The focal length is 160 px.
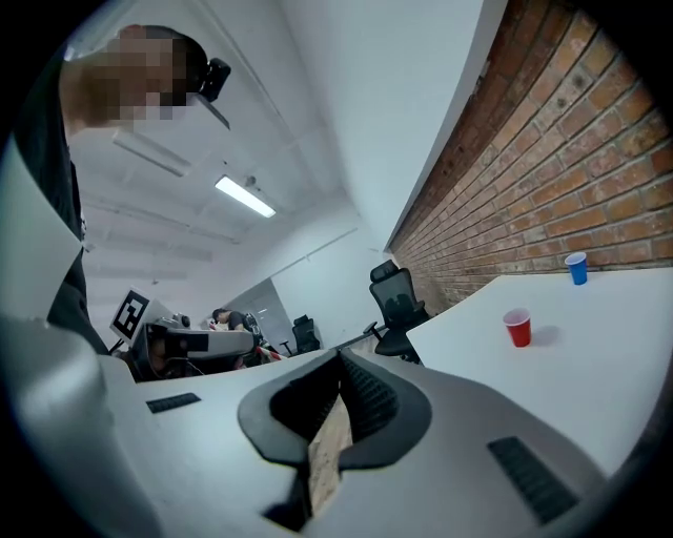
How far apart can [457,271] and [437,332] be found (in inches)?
32.03

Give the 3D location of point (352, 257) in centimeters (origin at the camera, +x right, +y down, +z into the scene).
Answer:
(27.9, -24.6, 342.1)

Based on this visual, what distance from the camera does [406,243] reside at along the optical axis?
206.5cm

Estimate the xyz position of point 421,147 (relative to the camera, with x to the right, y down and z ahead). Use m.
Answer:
(0.394, -0.592, 0.608)

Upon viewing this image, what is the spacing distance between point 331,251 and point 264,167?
2113 millimetres

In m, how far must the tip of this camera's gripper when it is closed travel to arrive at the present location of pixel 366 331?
1.65

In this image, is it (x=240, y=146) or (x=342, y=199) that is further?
(x=342, y=199)

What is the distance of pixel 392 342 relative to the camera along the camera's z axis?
144.7 centimetres

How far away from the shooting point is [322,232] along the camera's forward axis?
356.7cm

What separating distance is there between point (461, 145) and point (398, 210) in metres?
0.84

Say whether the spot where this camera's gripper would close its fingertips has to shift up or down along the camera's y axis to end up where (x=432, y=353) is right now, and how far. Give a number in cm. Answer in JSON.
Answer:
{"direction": "down", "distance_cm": 24.6}

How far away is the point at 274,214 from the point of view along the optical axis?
3504 millimetres

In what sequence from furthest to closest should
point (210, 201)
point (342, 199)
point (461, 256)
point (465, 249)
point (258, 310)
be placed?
point (258, 310)
point (342, 199)
point (210, 201)
point (461, 256)
point (465, 249)

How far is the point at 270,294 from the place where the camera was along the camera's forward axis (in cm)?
390.4

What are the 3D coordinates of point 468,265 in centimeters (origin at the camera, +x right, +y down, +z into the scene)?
(91.1, -2.8, 94.5)

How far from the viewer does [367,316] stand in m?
3.30

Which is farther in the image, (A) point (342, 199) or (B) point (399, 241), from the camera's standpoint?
(A) point (342, 199)

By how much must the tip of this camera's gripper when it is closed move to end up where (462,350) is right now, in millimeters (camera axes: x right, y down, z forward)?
(392, 203, 288)

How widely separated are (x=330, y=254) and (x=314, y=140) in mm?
2239

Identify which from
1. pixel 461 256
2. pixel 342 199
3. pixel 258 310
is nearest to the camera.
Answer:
pixel 461 256

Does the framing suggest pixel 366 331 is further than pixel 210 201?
No

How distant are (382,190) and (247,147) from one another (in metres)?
1.95

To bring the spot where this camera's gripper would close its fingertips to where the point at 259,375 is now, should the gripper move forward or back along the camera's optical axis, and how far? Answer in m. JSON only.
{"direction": "back", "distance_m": 0.034}

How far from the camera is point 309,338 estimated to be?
3.00 m

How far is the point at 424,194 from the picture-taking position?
3.475ft

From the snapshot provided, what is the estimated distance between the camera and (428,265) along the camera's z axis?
1693 millimetres

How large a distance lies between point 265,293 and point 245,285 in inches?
23.35
